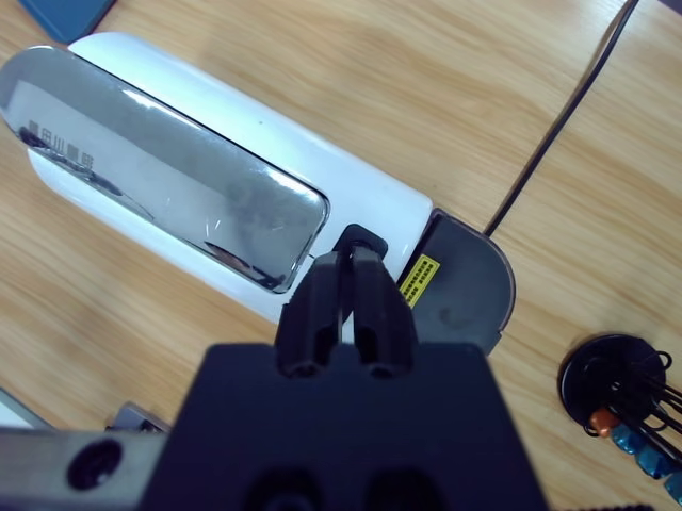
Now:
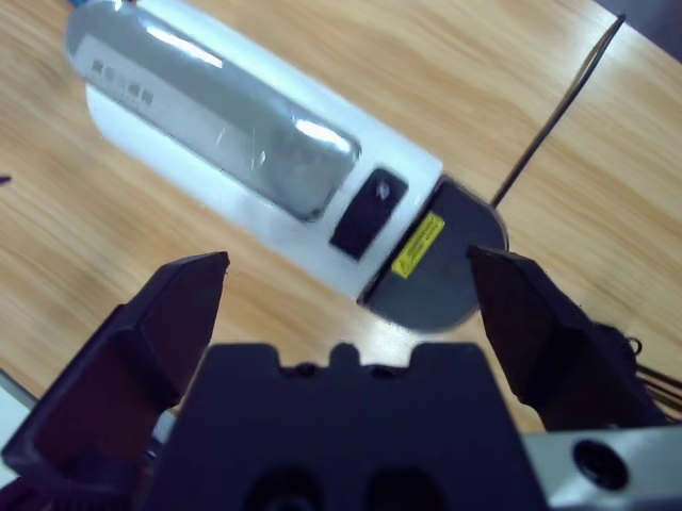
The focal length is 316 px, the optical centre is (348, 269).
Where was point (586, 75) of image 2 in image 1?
[604, 56]
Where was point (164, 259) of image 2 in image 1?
[162, 286]
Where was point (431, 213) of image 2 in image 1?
[423, 255]
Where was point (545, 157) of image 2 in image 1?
[559, 154]
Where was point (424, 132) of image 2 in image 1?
[422, 135]
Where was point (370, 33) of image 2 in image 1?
[356, 29]
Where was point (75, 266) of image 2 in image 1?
[75, 298]
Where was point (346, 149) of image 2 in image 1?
[312, 203]
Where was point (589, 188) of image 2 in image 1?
[611, 186]
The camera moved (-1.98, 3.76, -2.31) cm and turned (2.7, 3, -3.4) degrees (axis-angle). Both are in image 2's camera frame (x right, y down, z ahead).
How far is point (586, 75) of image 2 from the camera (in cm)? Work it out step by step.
Match in image 1: (604, 56)
Lens distortion: too large to triangulate
Estimated depth ~ 34.6 cm
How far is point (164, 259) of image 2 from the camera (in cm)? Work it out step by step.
Match in image 1: (162, 286)
Lens distortion: small
With the camera's turn undone = (162, 286) rotated by (-2.7, -3, 3.4) degrees = (137, 290)
Shift in y = 290 - 259 = 31 px
Pixels from centre = 290 - 269 = 21 px
Depth = (focal length * move down - pixels from centre * move ahead) / shift = (316 * 3.76 - 21 * (-2.31)) / 31 = (1188.16 - (-48.51)) / 31 = 1236.67 / 31 = 39.9 cm
